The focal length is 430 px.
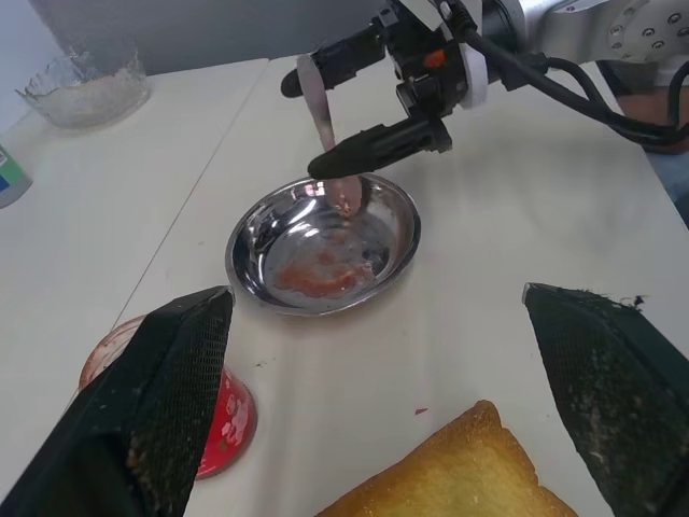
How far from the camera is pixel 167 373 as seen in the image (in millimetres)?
66

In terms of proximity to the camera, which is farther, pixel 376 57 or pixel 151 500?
pixel 376 57

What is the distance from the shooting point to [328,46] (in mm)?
279

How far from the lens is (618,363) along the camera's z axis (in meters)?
0.068

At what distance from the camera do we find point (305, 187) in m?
0.345

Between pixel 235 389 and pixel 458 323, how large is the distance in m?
0.134

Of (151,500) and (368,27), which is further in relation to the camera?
(368,27)

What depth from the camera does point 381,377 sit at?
0.809ft

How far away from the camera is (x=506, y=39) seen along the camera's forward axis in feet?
0.793

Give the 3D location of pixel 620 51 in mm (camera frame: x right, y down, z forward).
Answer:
(162, -126, 245)

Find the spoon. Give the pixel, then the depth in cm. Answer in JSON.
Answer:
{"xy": [320, 102], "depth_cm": 27.5}

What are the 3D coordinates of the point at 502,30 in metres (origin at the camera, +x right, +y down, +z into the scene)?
(0.091, -0.135, 0.240)

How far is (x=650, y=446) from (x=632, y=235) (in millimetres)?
263

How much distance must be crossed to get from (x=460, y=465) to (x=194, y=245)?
0.901 ft

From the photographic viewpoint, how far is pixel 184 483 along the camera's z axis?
0.072 metres

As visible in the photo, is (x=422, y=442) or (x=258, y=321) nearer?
(x=422, y=442)

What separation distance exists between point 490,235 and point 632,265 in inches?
3.45

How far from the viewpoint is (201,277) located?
33.5 centimetres
